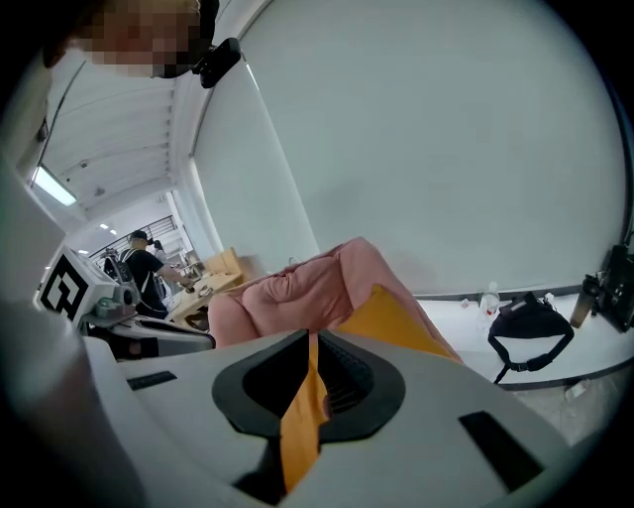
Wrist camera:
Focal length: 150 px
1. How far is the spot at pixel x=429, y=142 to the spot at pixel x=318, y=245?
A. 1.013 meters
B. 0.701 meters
B
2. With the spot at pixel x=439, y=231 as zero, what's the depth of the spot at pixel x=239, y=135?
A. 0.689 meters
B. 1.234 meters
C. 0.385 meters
C
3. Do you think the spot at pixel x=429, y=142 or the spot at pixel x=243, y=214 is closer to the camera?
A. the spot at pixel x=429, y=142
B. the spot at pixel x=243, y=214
A
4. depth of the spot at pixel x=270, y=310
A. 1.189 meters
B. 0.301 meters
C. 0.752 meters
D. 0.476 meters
D
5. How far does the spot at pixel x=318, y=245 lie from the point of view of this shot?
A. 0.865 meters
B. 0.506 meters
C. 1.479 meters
A
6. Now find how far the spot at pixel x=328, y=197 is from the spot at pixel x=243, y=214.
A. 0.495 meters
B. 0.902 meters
B
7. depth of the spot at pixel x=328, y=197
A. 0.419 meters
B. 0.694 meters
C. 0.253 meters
B
